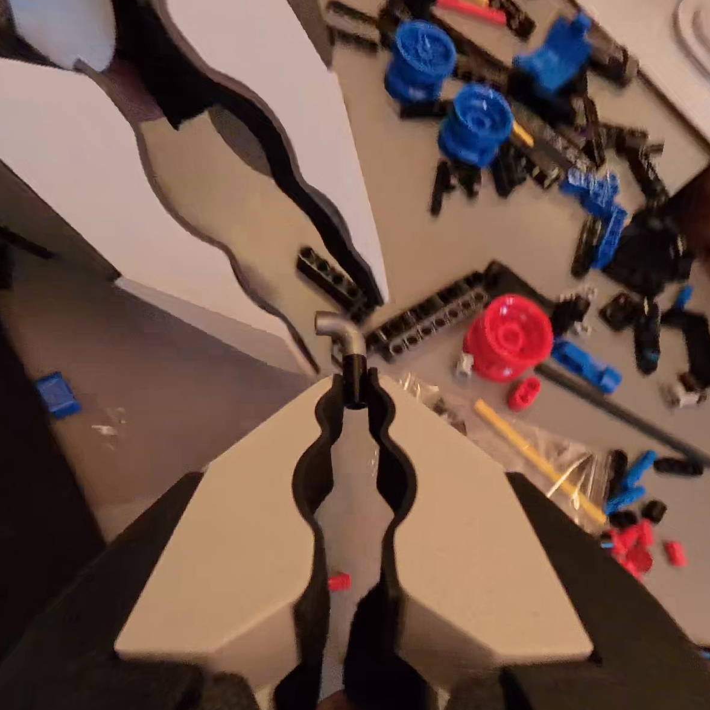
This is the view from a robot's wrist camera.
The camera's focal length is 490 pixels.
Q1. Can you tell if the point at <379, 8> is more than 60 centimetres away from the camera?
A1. No.

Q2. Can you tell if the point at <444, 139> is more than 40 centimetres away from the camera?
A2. No.

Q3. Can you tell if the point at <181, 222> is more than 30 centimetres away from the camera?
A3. No.

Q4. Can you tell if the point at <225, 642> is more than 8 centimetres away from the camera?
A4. No.

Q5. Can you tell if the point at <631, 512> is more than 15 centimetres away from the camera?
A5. Yes.

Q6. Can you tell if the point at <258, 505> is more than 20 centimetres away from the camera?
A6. No.

